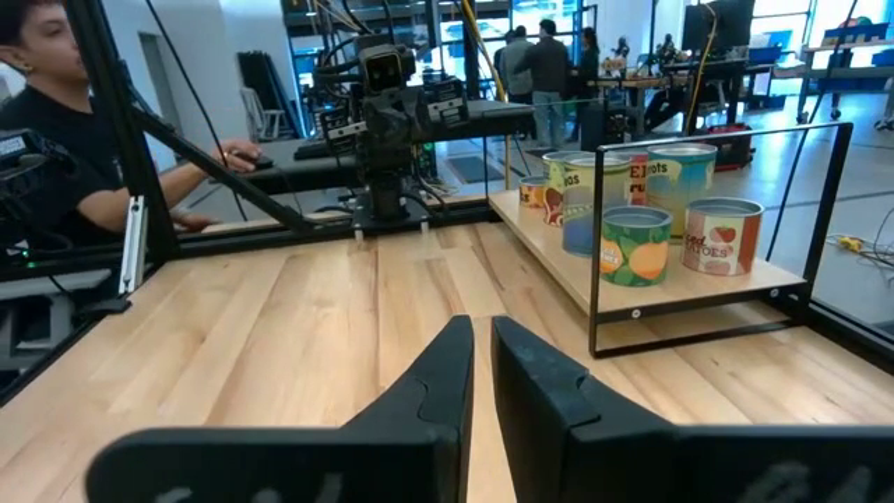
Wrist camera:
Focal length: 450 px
Operator check: the blue can marked SALMON at pixel column 680, row 162 left or right of TCP?
(a) left
(b) right
b
Along the gripper's forward direction, how far do the fingertips have left to the blue can marked SALMON at pixel column 680, row 162?
(a) 13.2 cm
(b) 22.1 cm
(c) 37.2 cm
(d) 62.4 cm
c
